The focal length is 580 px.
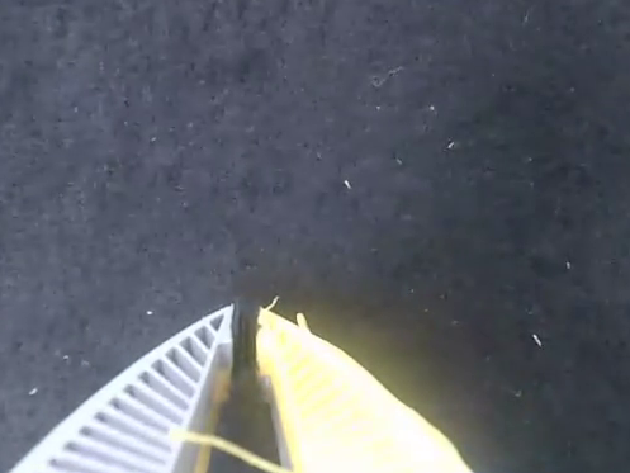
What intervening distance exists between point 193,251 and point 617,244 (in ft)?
0.35

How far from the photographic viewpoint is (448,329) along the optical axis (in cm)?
14.3

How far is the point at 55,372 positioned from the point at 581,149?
0.464 feet

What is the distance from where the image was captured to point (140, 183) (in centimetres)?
14.2

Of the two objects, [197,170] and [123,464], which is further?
[197,170]

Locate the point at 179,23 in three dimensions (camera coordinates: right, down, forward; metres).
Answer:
(-0.035, -0.055, 0.148)

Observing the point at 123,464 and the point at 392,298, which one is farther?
the point at 392,298

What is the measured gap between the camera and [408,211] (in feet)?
0.48

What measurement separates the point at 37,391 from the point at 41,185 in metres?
0.05

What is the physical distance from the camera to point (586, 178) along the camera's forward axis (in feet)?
0.49

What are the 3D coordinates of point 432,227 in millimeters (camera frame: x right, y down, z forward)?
(30, -2, 146)

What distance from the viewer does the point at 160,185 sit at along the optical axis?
0.14 meters

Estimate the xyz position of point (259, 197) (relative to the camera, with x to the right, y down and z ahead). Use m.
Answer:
(-0.014, -0.010, 0.144)

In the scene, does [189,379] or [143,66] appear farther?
[143,66]

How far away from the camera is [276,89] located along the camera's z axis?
0.15 meters

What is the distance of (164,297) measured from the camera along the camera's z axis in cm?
13.9

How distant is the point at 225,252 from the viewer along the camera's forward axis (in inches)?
5.56

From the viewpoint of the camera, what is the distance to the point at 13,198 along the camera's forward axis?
0.14 metres

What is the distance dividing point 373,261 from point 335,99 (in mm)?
43

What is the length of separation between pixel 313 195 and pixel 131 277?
49 millimetres
